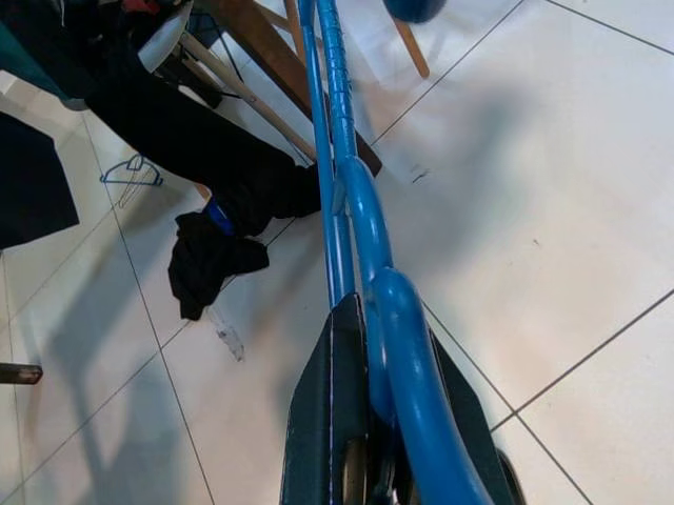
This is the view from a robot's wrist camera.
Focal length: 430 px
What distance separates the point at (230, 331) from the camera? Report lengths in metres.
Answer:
~0.968 metres
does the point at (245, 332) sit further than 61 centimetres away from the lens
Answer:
yes
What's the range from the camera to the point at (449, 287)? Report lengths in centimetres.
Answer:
~77.7 centimetres
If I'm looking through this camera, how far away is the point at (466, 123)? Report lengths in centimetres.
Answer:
~86.2 centimetres
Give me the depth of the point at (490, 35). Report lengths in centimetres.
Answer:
~89.1 centimetres
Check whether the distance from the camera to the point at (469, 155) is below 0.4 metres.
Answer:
no
